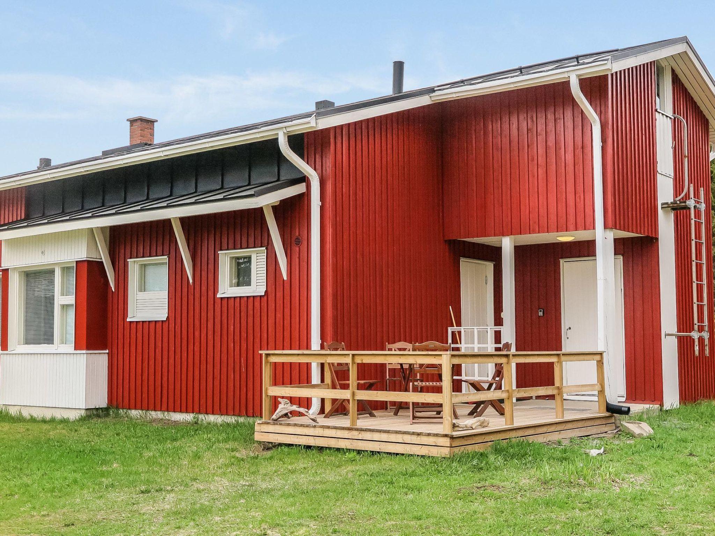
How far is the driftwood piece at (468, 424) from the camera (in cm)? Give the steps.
Edges: (452, 425), (489, 421)
True size ≈ 36.0 cm
Size in pixels = √((489 − 452)² + (425 − 421)²) = 37 px
Focal length ≈ 820 px
Depth = focal length × true size ÷ size in pixels = 820 × 36.0 ÷ 37 = 797.8 cm
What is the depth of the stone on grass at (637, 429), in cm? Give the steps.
Edges: (620, 427), (653, 431)
True size ≈ 36.2 cm
Size in pixels = √((653 − 620)² + (431 − 427)²) = 33 px
Depth = focal length × true size ÷ size in pixels = 820 × 36.2 ÷ 33 = 899.5 cm
